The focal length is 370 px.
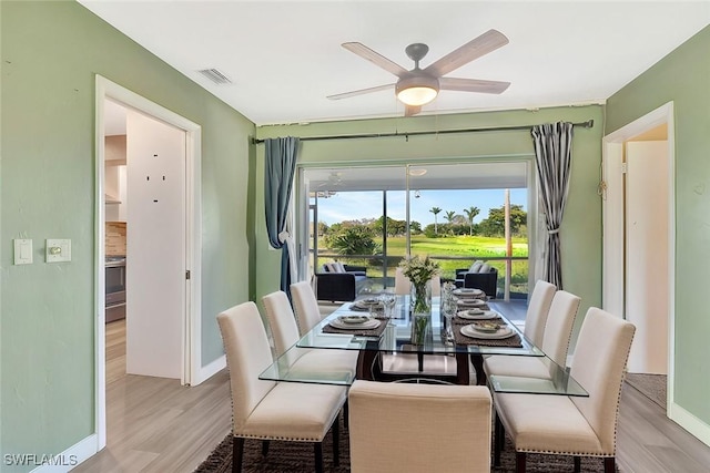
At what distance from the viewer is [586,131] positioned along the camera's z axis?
12.3 ft

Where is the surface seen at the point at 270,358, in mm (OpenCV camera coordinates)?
(-482, 693, 2127)

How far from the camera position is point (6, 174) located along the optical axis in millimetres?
1764

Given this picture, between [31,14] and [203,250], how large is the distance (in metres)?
1.96

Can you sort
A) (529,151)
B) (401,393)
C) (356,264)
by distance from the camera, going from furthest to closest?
(356,264) > (529,151) > (401,393)

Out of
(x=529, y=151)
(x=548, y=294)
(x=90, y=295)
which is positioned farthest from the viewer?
(x=529, y=151)

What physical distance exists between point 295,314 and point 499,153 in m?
2.68

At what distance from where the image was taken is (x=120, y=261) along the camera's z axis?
5.44 metres

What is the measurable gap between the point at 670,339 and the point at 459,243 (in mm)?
2007

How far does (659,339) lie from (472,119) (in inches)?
109

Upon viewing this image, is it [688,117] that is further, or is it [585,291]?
[585,291]

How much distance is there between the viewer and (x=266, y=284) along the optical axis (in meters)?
4.38

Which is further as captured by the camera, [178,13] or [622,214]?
[622,214]

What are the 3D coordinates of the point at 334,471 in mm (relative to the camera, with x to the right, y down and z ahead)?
(-112, 1280, 2039)

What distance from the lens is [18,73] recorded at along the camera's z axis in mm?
1824

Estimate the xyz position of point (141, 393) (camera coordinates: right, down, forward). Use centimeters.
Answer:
(-176, 130, 308)

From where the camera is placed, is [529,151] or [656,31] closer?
[656,31]

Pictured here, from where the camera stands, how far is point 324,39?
254 centimetres

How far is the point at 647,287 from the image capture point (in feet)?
11.4

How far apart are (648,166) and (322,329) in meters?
3.37

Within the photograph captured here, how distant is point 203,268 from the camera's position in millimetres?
3365

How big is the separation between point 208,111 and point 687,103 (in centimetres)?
374

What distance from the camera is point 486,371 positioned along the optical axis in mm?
2520
